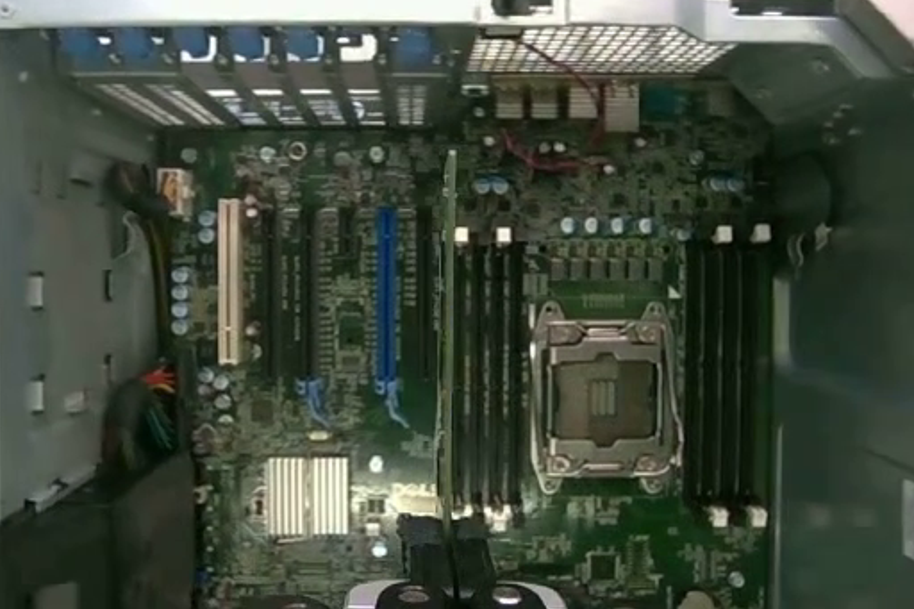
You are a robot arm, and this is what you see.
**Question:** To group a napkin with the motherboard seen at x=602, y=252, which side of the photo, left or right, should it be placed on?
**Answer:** right

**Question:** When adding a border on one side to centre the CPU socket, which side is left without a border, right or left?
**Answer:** left

